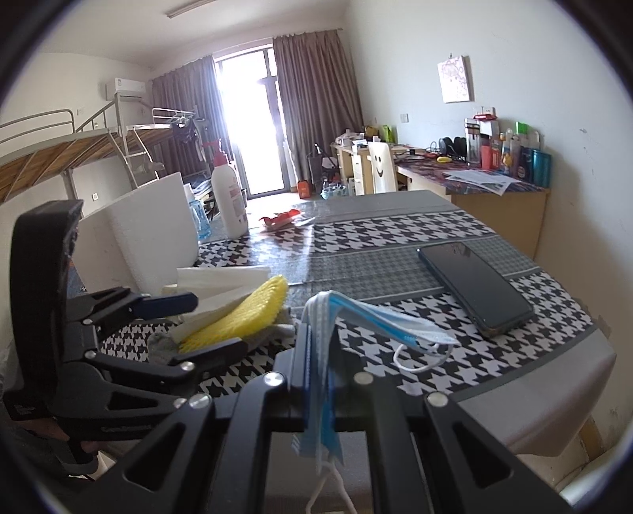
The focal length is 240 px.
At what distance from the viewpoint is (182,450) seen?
0.043 m

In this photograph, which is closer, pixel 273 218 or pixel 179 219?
pixel 179 219

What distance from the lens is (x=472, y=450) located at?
0.044 m

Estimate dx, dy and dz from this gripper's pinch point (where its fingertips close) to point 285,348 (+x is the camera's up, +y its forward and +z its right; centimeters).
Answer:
(-3.4, 8.1, -3.0)

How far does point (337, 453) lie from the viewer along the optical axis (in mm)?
89

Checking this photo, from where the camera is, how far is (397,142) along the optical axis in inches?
86.69

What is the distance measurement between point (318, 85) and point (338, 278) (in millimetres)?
3840

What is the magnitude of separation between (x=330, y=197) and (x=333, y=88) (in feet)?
6.547

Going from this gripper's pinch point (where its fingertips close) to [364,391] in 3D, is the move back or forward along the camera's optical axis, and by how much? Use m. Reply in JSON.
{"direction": "back", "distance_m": 0.057}

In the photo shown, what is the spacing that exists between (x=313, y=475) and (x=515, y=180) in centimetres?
104.4

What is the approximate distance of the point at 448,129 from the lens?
123.7cm

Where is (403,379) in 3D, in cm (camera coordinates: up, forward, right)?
(-8.4, 16.4, 6.6)

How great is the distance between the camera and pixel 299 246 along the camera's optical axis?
0.384m

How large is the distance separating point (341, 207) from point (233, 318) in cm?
40.1

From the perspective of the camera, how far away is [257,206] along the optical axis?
3424 mm

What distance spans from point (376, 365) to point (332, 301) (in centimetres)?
9.9

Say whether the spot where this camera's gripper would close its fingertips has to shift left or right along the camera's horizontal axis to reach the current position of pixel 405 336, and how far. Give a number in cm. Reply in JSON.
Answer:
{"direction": "right", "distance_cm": 5.1}

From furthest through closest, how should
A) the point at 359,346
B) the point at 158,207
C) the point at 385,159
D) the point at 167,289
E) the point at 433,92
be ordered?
the point at 433,92 > the point at 385,159 > the point at 158,207 > the point at 167,289 > the point at 359,346

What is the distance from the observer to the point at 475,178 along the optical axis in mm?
661

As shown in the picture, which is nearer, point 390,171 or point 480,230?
point 480,230

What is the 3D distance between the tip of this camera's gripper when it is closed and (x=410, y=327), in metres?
0.055

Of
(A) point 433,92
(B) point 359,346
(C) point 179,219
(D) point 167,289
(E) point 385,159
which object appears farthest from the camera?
(A) point 433,92

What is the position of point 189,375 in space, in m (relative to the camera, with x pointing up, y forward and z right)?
(-0.056, 0.107, -0.068)

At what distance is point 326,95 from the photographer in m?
3.001

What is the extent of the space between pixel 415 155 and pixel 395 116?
1.295m

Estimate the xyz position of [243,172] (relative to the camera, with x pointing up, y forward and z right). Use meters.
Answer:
(1.587, 3.602, -1.204)

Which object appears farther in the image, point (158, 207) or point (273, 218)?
point (273, 218)
